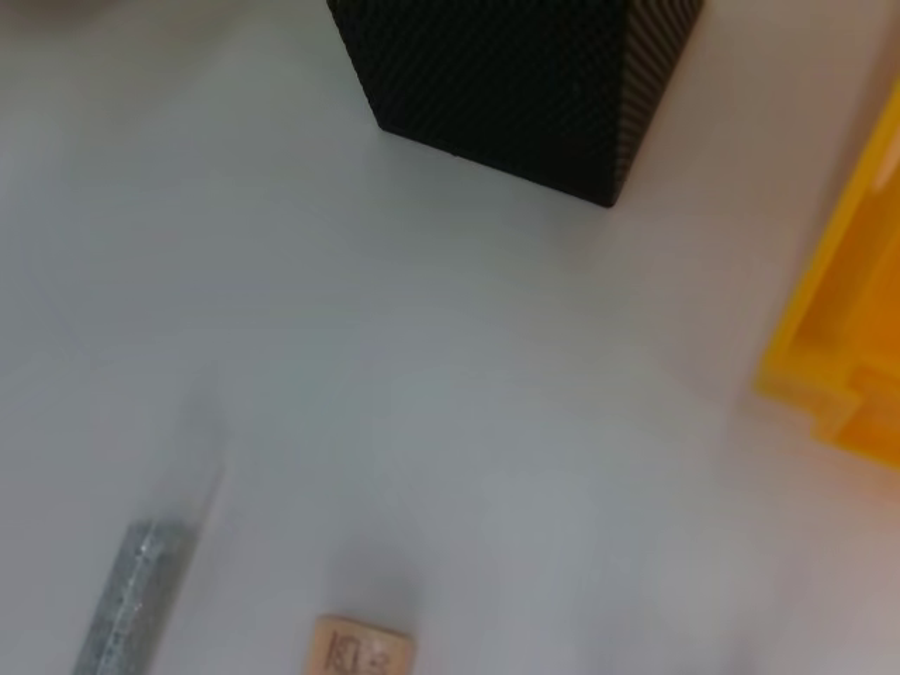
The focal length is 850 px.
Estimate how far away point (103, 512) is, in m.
0.216
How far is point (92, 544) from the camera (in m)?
0.213
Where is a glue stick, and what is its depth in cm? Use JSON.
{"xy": [142, 596], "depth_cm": 19.6}
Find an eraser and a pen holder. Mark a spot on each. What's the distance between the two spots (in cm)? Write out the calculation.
Eraser: at (360, 650), depth ≈ 18.6 cm
Pen holder: at (521, 72), depth ≈ 18.2 cm
Gap across the image ≈ 12.9 cm
Depth gap = 18.6 - 18.2 = 0.4 cm
Distance = √(gap across the image² + depth gap²) = √(12.9² + 0.4²) = 12.9 cm
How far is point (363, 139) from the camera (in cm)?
23.9
